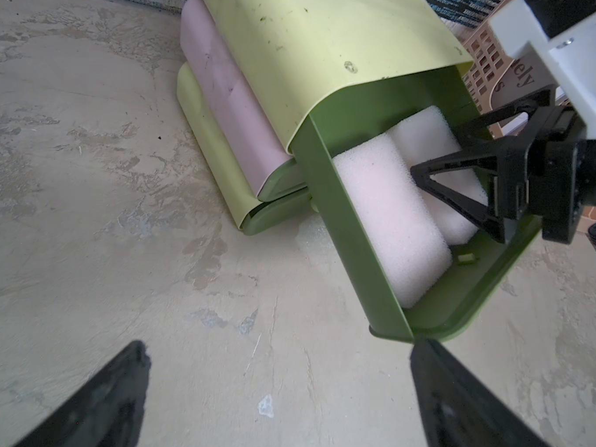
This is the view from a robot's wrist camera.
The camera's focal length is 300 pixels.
The TCP must translate sideways to align with the sponge at (x=403, y=233), by 9 cm to the right.
The gripper's remaining advance to be level with the sponge at (x=403, y=233) is 12 cm.
